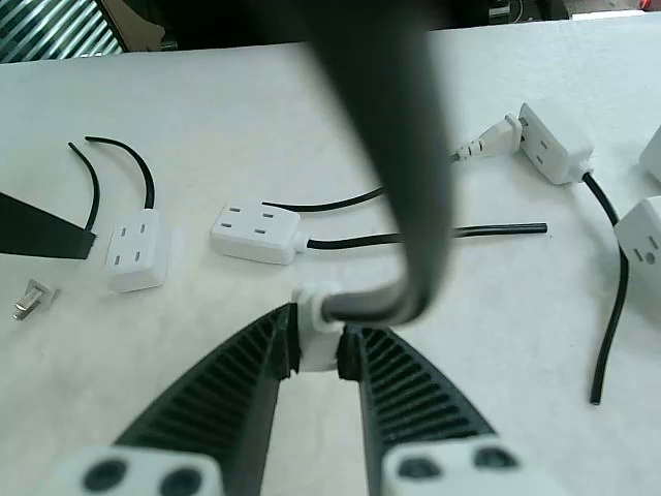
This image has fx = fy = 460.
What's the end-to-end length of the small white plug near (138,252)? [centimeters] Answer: Approximately 4.6 cm
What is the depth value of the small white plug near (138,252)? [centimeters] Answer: Approximately 25.9 cm
